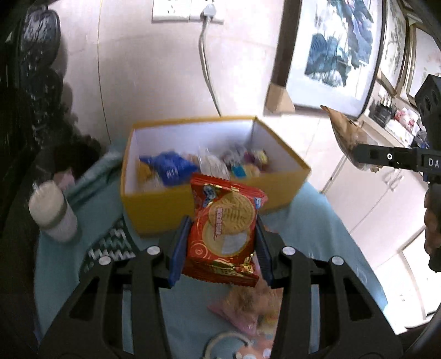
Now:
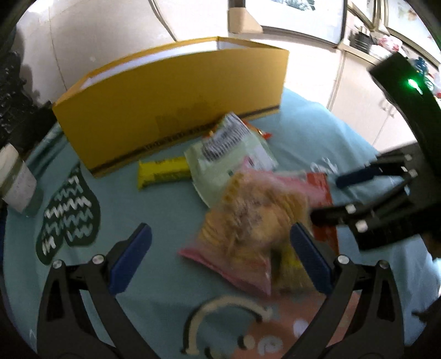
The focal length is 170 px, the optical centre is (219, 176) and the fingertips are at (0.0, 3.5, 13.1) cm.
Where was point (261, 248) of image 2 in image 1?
[254, 314]
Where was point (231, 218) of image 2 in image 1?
[244, 298]
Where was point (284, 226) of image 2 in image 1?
[269, 306]
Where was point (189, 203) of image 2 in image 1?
[221, 286]
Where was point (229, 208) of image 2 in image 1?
[245, 293]
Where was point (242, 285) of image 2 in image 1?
[241, 328]
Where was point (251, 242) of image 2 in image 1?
[250, 310]
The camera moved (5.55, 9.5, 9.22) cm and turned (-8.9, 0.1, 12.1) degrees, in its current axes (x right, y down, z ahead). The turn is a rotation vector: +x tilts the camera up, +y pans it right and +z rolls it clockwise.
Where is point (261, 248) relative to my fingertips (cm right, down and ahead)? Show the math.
Match in image 1: (254, 314)
Lens distortion: too large to triangulate
Depth by eye ~ 11.1 cm
Right of the camera ~ 3.0 cm
Down from the camera ~ 5.1 cm
From the fingertips = (right, down, depth) - fingertips = (3.0, 5.1, 11.1) - (0.0, 3.5, 13.1) = (3.0, 1.6, -2.0) cm
Would the fingertips close on that exact spot? maybe
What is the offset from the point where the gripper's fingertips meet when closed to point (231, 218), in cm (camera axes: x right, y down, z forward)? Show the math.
Match in image 1: (244, 298)
Lens distortion: too large to triangulate
Depth by eye ~ 12.3 cm
Right of the camera = (x - centre x) * depth / focal length = (231 - 219) * 12.3 / 170 = 0.9 cm
Down from the camera = (y - centre y) * depth / focal length = (218 - 176) * 12.3 / 170 = 3.0 cm
From the fingertips = (right, down, depth) - fingertips = (0.9, 3.0, 12.3) - (0.0, 3.5, 13.1) = (0.9, -0.5, -0.8) cm
Would the fingertips close on that exact spot? yes
